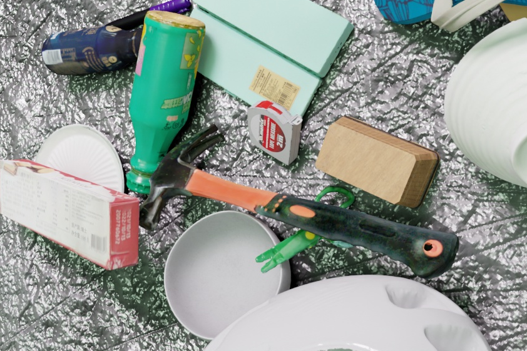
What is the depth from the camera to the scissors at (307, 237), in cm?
58.0
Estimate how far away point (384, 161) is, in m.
0.534
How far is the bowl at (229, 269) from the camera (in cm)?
61.6
